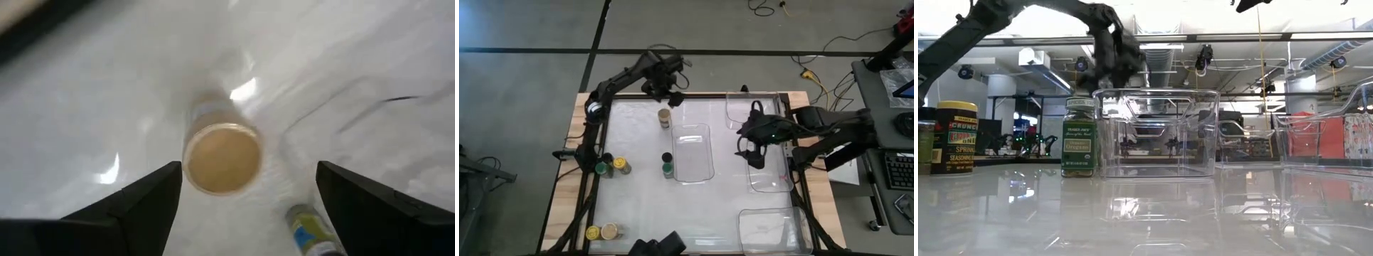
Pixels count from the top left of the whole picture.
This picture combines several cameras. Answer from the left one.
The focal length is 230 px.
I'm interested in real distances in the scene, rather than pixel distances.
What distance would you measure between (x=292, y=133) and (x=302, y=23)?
0.128 meters

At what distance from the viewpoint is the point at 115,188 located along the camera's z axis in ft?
0.919

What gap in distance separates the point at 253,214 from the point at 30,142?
281mm

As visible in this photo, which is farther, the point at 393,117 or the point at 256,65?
the point at 393,117

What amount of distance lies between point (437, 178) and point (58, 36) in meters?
0.530

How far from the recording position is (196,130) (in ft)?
0.524

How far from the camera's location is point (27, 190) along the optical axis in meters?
0.264

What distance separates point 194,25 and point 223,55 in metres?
0.041

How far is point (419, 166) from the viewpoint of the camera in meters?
0.341

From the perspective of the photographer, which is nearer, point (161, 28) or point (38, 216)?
point (161, 28)

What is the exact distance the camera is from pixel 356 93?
28.4 cm

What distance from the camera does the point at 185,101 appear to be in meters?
0.256

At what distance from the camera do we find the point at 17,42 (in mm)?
206

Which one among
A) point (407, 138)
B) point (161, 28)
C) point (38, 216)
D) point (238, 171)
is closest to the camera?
point (238, 171)

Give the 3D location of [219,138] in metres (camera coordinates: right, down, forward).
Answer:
(-0.007, 0.005, 0.156)

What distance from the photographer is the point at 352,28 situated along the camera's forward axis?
25.6cm

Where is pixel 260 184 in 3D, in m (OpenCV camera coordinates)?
(0.041, 0.073, 0.309)

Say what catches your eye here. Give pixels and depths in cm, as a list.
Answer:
- tan lid (222,158): 16.2 cm
